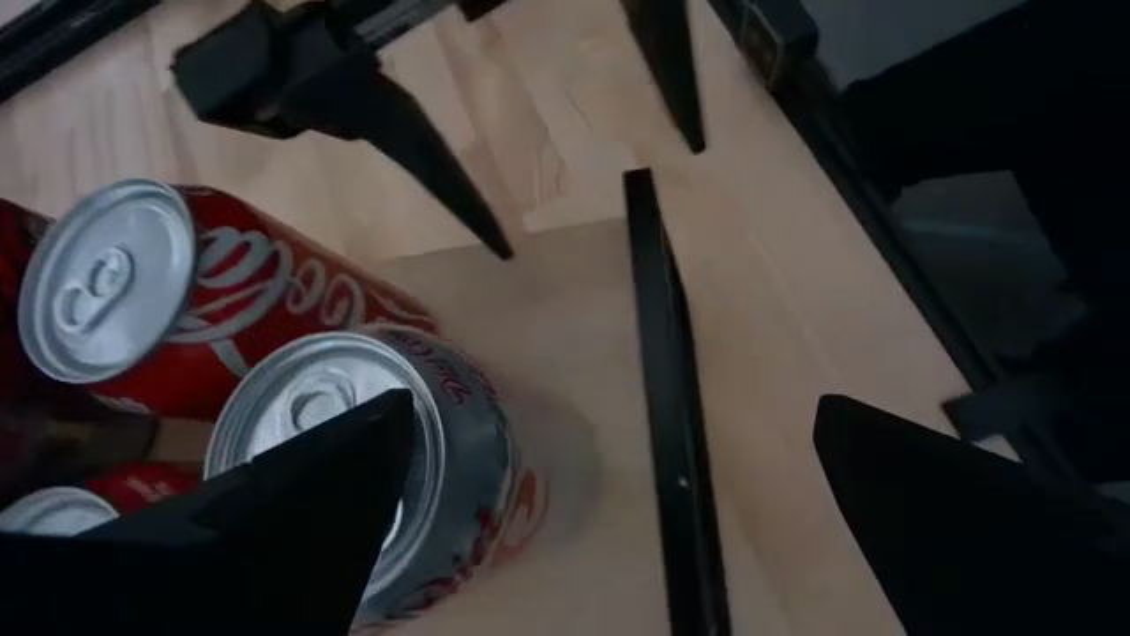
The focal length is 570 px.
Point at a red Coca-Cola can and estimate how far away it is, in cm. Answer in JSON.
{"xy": [173, 283], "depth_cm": 13.1}
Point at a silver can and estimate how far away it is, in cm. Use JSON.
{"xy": [60, 511], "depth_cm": 12.5}
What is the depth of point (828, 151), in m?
0.372
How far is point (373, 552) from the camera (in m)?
0.090
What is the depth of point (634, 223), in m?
0.202
